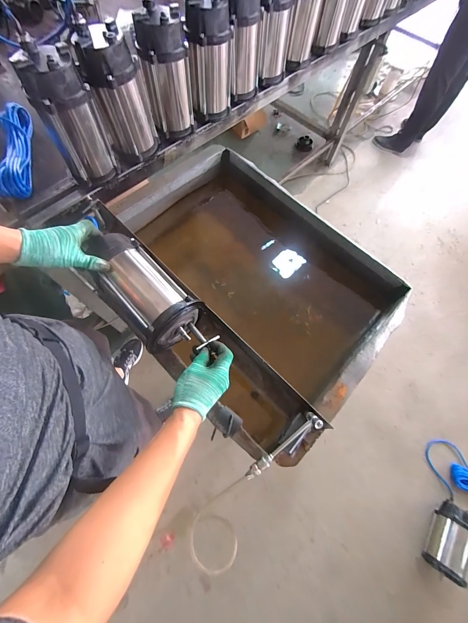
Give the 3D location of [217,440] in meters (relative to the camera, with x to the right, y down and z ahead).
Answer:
(-0.079, 0.609, 1.177)

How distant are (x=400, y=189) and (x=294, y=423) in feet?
6.023

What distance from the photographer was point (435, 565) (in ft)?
3.123

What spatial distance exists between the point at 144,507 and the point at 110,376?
0.681ft

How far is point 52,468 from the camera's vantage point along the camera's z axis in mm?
286

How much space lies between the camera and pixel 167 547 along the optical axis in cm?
102.7

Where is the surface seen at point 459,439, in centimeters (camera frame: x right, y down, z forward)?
(107.9, 61.4, 119.5)

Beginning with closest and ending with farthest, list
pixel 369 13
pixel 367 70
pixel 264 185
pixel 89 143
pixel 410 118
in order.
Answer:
pixel 89 143 < pixel 264 185 < pixel 369 13 < pixel 367 70 < pixel 410 118

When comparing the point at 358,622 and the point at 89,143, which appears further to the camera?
the point at 358,622

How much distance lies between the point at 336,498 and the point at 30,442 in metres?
1.211

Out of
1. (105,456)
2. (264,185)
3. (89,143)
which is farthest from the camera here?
(264,185)

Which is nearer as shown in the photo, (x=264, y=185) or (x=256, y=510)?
(x=264, y=185)

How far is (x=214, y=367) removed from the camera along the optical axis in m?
0.442

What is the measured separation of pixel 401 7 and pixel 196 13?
1132mm

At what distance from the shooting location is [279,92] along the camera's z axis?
0.936 metres

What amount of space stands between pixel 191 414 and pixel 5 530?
22.1cm

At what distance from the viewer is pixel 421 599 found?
3.039ft

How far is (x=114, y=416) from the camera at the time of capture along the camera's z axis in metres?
0.418

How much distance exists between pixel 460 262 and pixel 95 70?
1966 millimetres

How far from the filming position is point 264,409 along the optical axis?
2.165 ft

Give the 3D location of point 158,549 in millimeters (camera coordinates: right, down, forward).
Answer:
(-308, 976, 1020)

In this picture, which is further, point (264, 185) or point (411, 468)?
point (411, 468)

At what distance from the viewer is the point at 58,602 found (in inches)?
9.50
